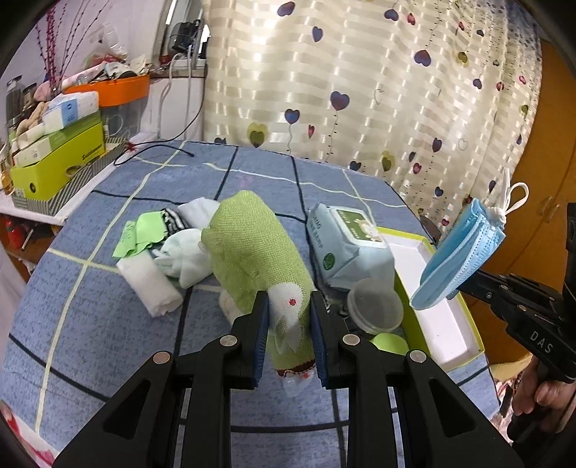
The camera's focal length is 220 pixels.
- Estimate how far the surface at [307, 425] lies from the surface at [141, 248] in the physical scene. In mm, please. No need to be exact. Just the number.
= 277
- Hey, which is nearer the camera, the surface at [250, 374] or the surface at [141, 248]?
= surface at [250, 374]
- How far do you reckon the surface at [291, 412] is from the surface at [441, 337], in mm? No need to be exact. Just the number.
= 268
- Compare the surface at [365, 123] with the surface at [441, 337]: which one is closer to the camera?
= surface at [441, 337]
